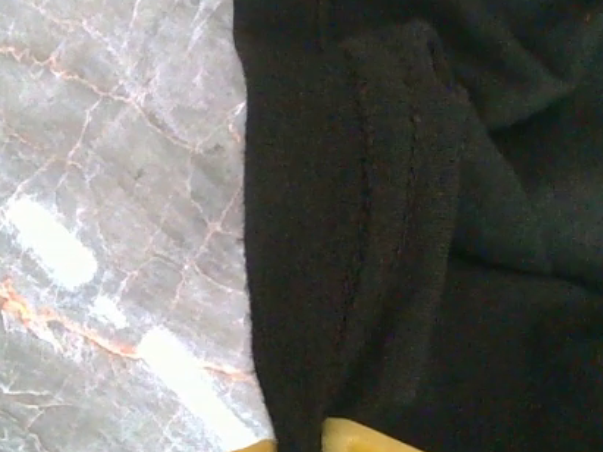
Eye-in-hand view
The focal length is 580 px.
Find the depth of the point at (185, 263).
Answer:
17.4 centimeters
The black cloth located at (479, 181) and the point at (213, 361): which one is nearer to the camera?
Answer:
the black cloth located at (479, 181)
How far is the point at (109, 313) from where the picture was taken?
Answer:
17.7 centimeters
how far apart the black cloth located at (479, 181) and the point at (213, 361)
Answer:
9.7 centimeters
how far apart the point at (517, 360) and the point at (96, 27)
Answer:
15.4 centimeters
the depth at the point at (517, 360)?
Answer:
17.3 centimeters
